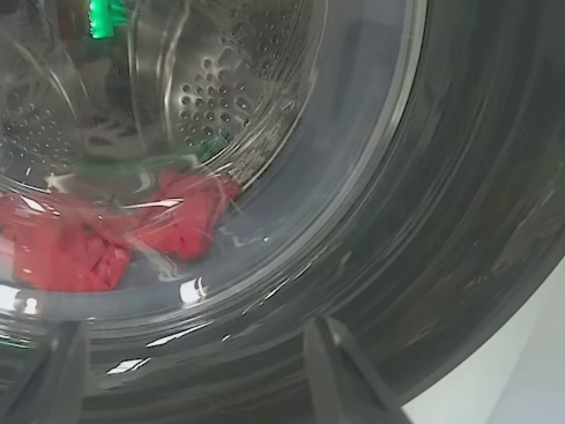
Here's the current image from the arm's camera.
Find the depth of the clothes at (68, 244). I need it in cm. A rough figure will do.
Roughly 32 cm.
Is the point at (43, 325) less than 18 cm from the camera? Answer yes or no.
No.
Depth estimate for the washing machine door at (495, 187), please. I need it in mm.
Its depth is about 284 mm.
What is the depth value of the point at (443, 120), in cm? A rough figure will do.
Roughly 28 cm from the viewpoint.
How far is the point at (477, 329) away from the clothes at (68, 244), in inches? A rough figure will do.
Roughly 9 in in a straight line.
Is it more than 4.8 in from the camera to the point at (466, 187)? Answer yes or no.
Yes.
